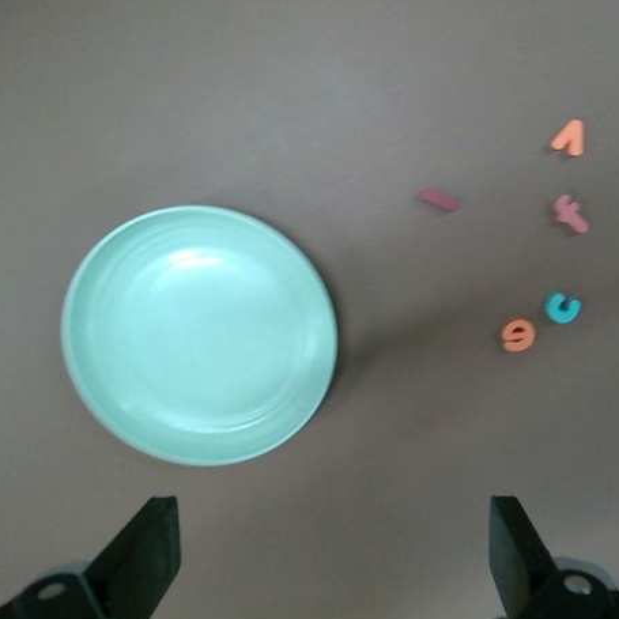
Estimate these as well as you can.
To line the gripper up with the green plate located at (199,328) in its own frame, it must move 0.026 m up.
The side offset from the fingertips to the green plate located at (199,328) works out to 0.120 m left.
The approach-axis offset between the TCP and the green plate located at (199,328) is 0.241 m.
